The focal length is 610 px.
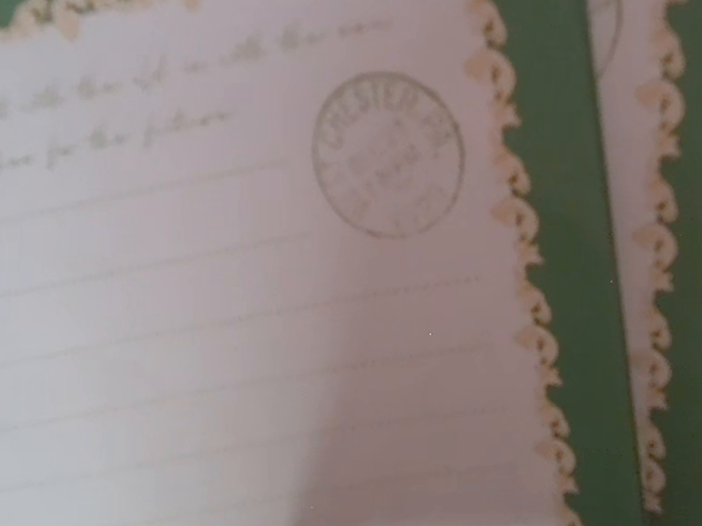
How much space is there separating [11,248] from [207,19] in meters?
0.040

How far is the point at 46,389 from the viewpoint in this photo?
3.99 inches

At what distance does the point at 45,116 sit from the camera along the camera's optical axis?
3.45 inches

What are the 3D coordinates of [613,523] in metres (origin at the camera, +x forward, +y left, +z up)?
(0.090, -0.042, -0.039)

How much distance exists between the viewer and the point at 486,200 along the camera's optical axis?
3.22 inches

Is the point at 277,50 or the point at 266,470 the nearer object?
the point at 277,50

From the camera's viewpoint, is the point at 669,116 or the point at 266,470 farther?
the point at 266,470

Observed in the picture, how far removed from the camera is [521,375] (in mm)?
87

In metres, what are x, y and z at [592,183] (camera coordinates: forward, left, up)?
(0.078, -0.033, 0.010)

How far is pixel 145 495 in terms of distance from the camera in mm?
105

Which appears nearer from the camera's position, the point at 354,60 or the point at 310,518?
the point at 354,60

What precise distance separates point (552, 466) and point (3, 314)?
81 millimetres

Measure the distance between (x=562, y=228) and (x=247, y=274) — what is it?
44 millimetres

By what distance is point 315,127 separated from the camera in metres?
0.083

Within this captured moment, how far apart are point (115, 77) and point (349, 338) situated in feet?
0.141

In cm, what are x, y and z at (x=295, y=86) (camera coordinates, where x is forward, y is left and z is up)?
(8.1, 0.6, 2.1)

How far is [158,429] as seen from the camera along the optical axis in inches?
3.99

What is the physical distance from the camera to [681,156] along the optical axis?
7.4 cm

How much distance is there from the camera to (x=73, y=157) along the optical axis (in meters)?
0.089
